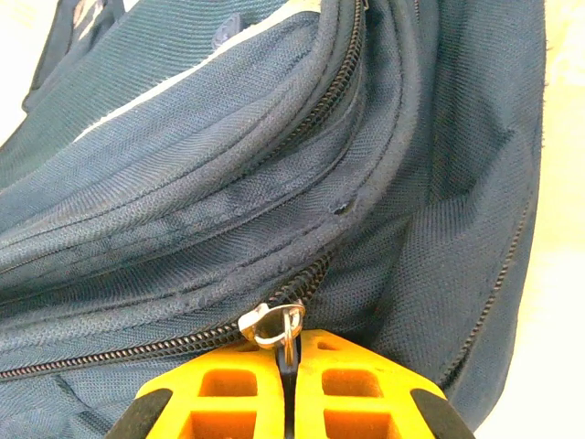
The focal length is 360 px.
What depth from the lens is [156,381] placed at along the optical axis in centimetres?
6.6

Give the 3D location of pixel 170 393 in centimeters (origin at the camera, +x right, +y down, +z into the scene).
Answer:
(-2.2, 3.1, 6.2)

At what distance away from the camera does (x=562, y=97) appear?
6.44 inches

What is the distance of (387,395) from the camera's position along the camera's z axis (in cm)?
6.2

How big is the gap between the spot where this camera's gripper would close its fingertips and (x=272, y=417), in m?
0.04

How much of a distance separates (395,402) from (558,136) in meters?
0.16

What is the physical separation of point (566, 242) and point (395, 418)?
0.15 meters

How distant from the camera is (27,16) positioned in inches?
20.51

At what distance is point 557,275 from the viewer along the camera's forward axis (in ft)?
0.51

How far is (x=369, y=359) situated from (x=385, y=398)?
0.01 metres

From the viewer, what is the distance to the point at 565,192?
15.9 cm

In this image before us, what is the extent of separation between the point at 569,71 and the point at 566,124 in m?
0.03

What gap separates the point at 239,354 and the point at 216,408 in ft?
0.06

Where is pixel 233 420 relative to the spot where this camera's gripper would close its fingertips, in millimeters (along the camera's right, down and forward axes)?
(-11, -2, -34)

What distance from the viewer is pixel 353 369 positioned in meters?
0.07

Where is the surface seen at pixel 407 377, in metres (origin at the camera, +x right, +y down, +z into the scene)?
(0.021, 0.030, 0.067)

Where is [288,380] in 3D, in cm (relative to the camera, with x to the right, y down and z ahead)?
(-0.1, 3.3, 7.2)

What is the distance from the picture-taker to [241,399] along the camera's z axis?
6.1 centimetres

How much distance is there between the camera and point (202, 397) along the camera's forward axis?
6.1 centimetres
